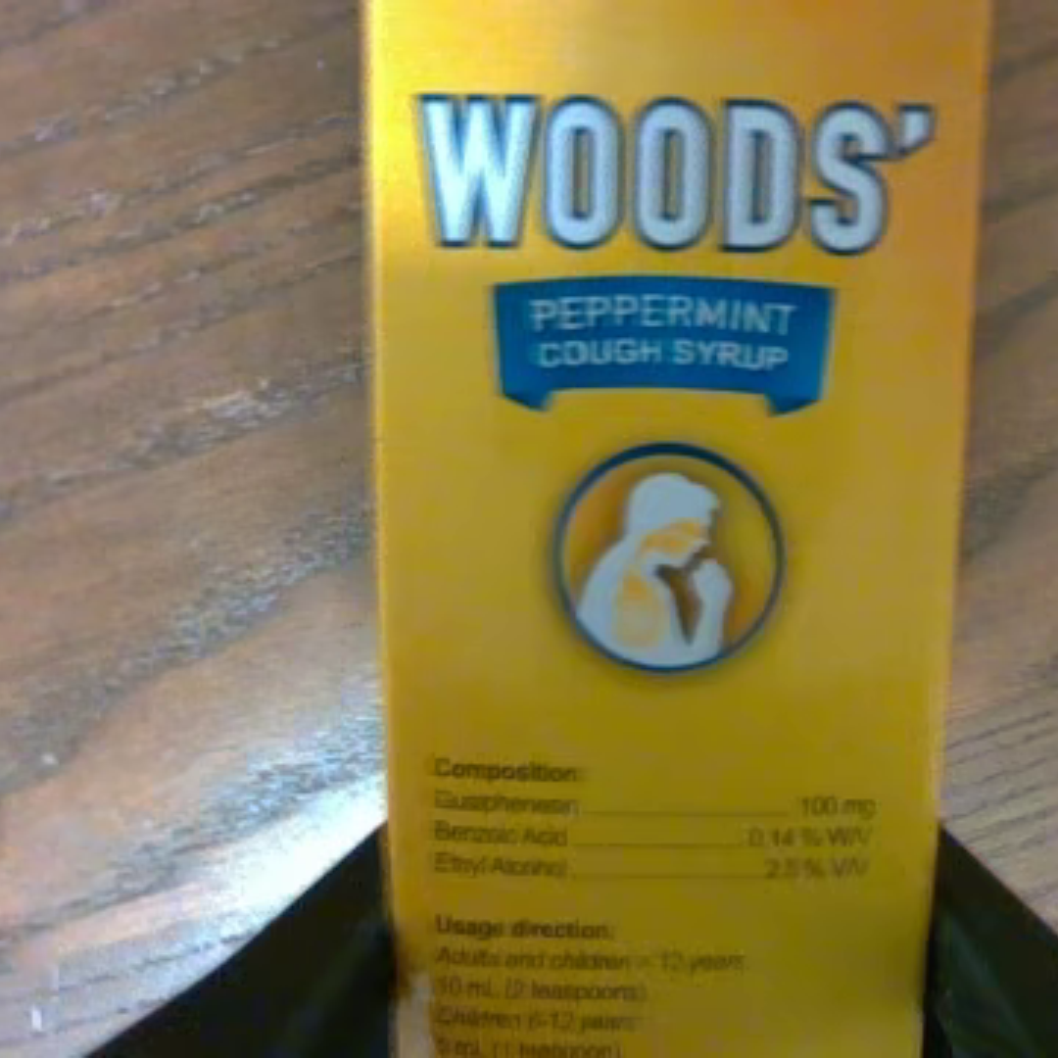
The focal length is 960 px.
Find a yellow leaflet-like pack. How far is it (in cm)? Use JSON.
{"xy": [674, 174], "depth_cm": 6.3}
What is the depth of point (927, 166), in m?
0.065
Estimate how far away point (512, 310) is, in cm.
6.5
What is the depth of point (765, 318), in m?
0.065
